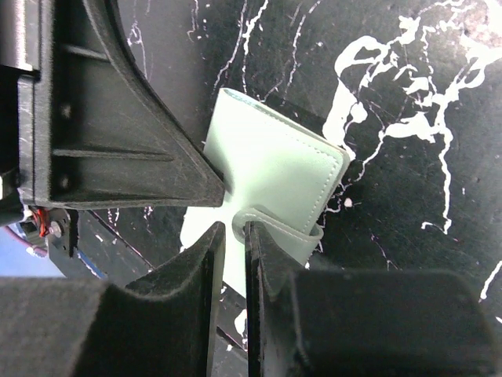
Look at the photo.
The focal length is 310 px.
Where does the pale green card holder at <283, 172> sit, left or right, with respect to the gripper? Right
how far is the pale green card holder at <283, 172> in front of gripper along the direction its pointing About 0.017 meters
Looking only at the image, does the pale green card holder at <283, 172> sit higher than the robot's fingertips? Yes
